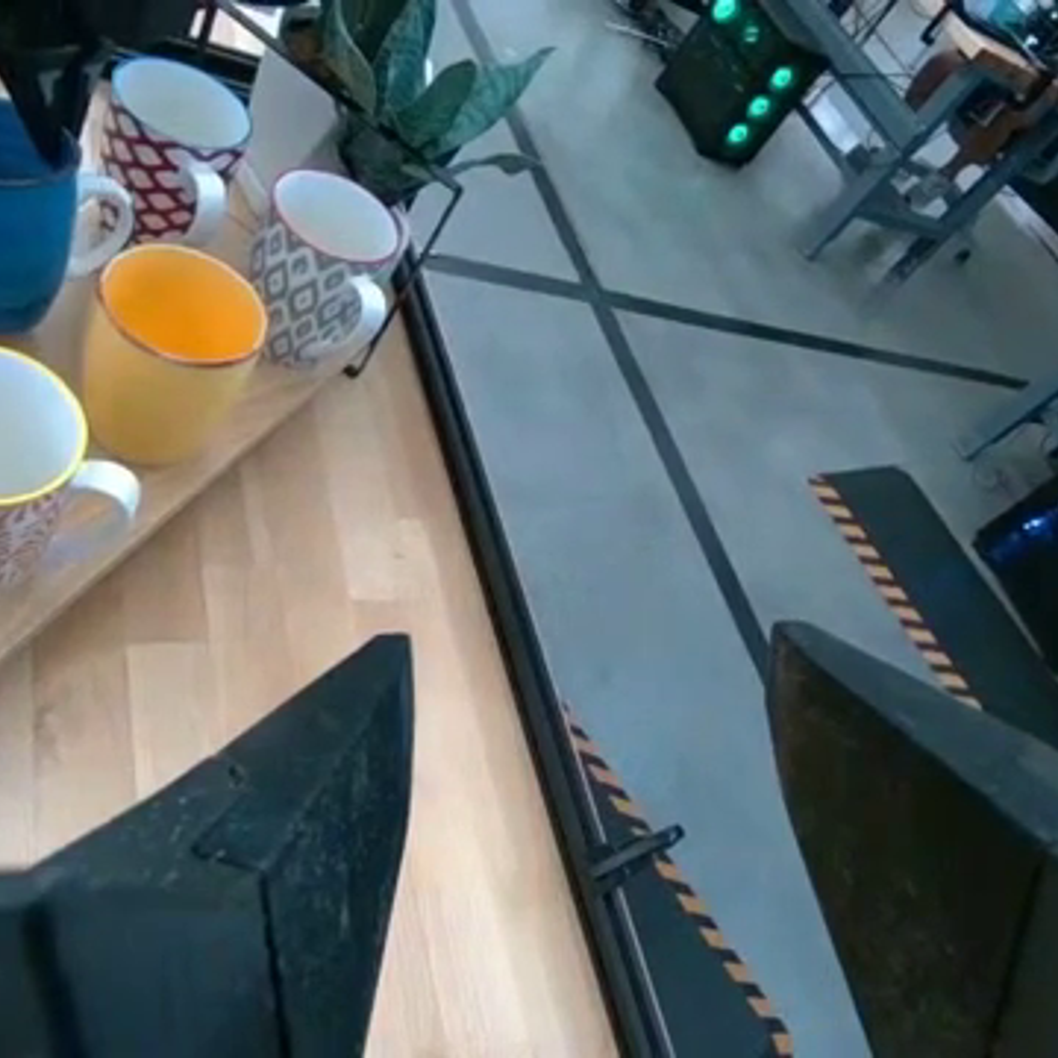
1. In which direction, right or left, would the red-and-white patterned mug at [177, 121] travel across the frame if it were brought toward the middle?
right
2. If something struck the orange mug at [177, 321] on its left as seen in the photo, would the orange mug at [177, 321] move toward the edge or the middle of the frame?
the middle
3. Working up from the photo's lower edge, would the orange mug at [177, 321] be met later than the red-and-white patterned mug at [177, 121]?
no
